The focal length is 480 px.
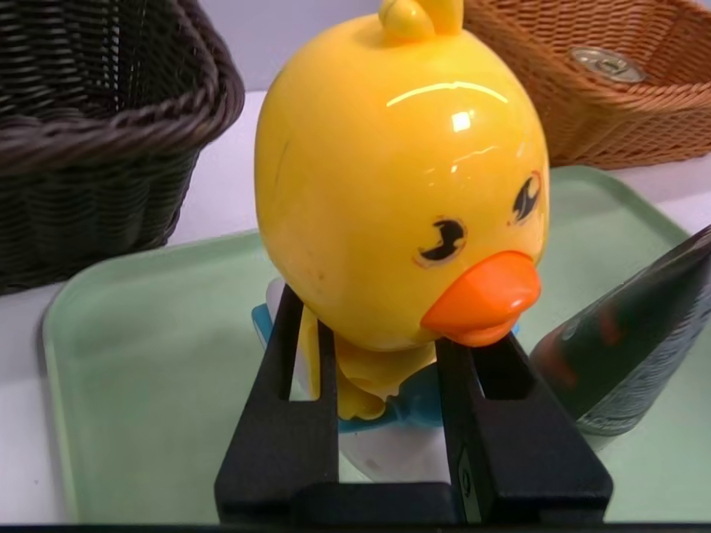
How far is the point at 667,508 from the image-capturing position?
204 millimetres

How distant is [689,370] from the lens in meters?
0.260

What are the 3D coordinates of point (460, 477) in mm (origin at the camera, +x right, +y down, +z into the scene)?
(22, 44, 99)

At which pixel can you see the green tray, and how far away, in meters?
[146, 326], 0.214 meters

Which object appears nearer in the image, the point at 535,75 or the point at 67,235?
the point at 67,235

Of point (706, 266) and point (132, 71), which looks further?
point (132, 71)

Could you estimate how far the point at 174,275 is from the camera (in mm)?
236

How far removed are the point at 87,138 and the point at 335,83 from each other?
0.100 m

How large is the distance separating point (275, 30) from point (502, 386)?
340mm

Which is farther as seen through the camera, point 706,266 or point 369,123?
point 706,266

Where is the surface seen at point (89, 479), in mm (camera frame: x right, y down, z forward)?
(-96, 77, 167)

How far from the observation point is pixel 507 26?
0.326 metres

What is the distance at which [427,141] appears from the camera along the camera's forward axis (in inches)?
3.23

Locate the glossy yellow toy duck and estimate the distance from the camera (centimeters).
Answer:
(384, 192), 8.4 centimeters

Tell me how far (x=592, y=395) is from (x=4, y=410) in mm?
221

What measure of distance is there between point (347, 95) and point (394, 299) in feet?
0.129

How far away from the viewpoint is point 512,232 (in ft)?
0.301

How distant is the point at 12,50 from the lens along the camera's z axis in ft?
0.874

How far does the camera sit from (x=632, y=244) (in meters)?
0.330
